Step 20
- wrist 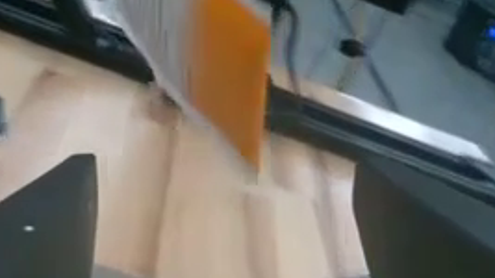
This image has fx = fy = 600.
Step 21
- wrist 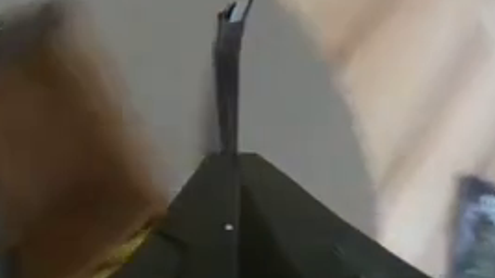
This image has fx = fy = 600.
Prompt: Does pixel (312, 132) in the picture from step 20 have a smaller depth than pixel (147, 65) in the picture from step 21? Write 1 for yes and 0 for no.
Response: 0

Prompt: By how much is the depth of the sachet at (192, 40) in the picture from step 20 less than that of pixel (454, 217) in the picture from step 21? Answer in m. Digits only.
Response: 0.287

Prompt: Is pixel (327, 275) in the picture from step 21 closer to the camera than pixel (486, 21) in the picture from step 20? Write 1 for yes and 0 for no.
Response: 1

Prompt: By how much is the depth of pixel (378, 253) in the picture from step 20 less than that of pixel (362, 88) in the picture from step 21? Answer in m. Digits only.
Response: 0.255

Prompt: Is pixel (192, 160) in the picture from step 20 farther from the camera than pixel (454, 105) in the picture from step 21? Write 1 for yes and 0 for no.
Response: 1

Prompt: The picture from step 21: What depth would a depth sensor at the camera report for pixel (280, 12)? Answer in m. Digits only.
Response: 0.311

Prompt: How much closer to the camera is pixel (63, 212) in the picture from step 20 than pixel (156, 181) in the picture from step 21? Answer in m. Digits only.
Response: 0.137

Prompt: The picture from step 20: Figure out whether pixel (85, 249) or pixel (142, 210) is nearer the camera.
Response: pixel (85, 249)

